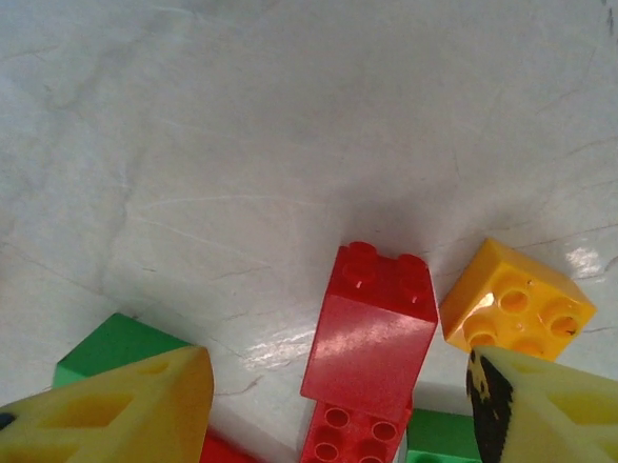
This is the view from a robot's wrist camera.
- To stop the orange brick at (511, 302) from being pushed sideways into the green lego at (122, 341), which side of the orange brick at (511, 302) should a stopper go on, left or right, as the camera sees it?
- left
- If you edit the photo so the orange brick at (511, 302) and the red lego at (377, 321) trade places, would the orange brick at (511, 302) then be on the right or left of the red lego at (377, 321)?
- left
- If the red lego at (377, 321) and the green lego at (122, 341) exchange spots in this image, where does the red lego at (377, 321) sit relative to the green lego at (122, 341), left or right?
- left
